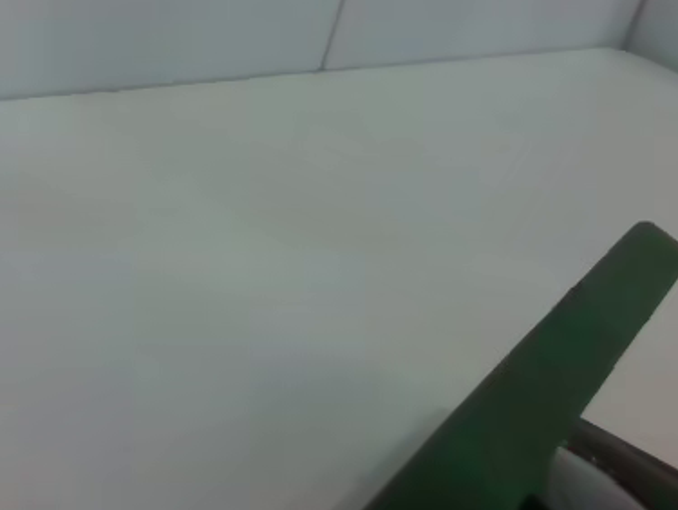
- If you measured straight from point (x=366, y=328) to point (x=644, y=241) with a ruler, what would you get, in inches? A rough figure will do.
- About 4 inches apart.
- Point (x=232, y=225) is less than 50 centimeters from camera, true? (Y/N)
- Y
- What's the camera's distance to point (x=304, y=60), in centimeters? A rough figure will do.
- Estimated at 58 centimeters.
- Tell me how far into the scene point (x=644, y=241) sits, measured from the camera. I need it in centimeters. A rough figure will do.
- It's about 29 centimeters away.
